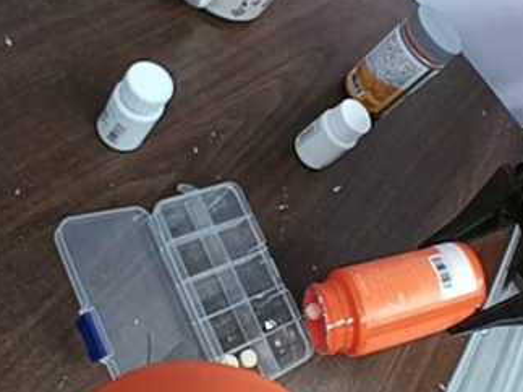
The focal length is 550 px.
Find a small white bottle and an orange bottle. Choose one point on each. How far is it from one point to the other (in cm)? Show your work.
Small white bottle: pixel (136, 102), depth ≈ 31.7 cm
Orange bottle: pixel (378, 305), depth ≈ 27.6 cm
Difference across the image ≈ 17.3 cm
Depth difference = 31.7 − 27.6 = 4.1 cm
Distance = √(difference across the image² + depth difference²) = √(17.3² + 4.1²) = 17.8 cm
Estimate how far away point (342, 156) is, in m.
0.446
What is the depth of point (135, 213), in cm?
33.8
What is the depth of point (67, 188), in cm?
32.9
